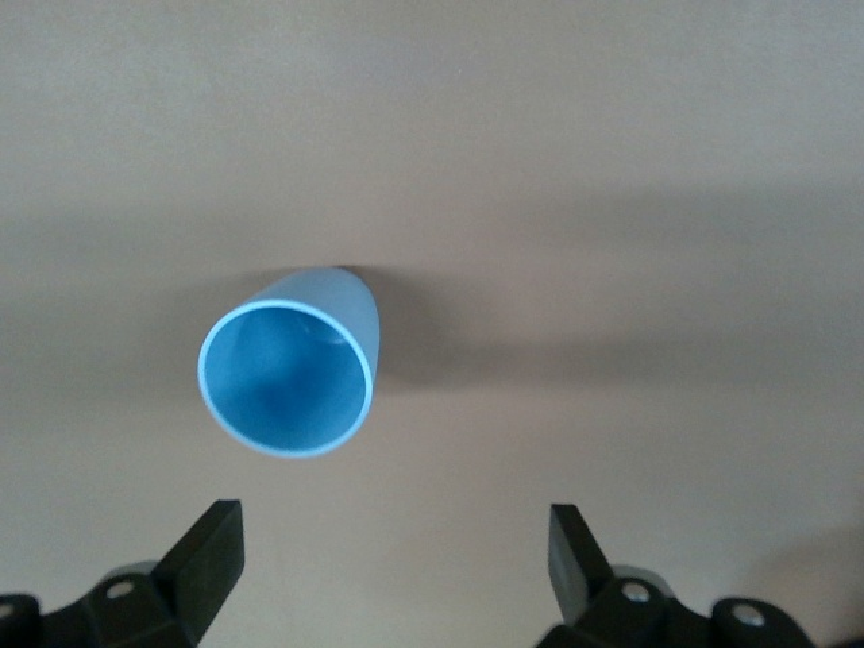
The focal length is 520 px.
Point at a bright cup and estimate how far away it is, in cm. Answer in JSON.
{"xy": [289, 361], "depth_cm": 31.2}
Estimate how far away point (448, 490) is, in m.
0.383
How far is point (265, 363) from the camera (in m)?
0.293
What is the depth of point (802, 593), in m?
0.411
